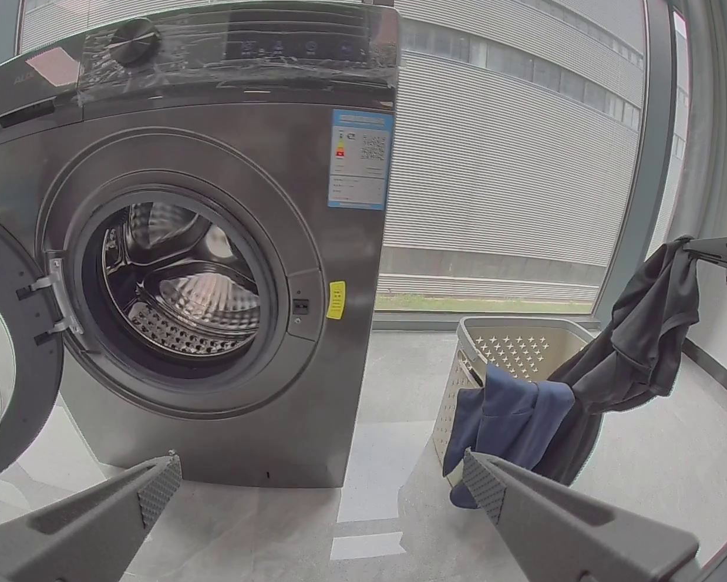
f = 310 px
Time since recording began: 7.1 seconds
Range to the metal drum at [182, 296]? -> 64.3 centimeters
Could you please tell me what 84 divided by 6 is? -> 14
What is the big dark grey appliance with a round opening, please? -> A washing machine
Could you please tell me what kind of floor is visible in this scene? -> The floor is pale, smooth and shiny.
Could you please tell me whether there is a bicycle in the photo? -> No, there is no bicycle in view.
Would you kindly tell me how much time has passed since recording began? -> 7.1 seconds
